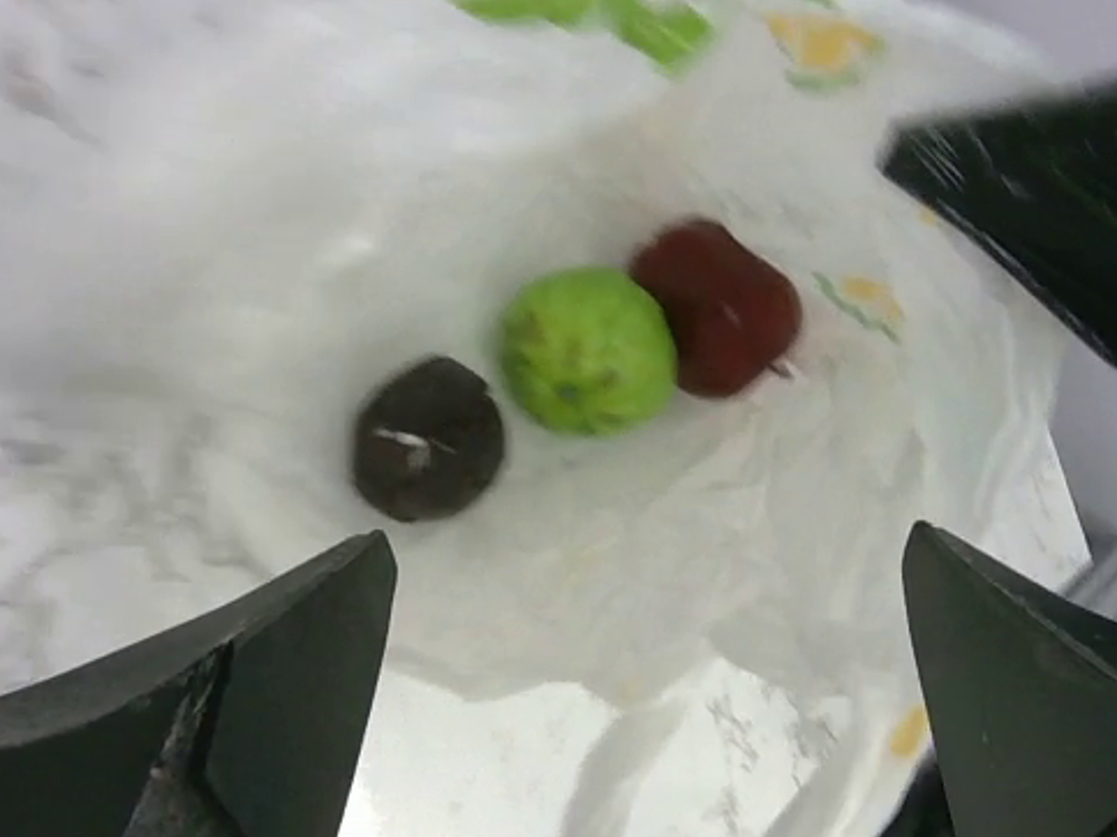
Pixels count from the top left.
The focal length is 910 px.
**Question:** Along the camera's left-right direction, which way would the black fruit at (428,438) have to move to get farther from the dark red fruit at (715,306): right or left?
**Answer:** Left.

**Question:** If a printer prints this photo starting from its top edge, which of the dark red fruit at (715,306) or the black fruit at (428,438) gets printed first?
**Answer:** The dark red fruit.

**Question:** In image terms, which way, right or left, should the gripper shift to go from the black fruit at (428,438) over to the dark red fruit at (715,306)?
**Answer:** Right.

